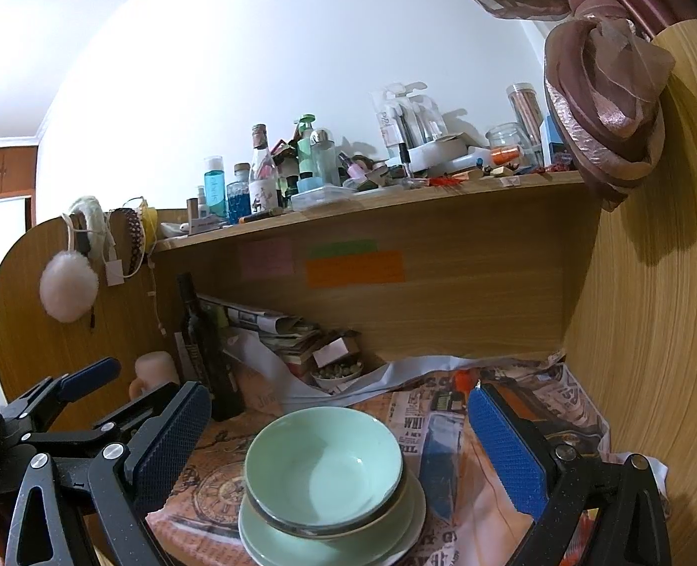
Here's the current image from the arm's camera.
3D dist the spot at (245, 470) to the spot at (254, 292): 52 centimetres.
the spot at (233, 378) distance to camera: 54 centimetres.
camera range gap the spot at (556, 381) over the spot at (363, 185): 7 centimetres.
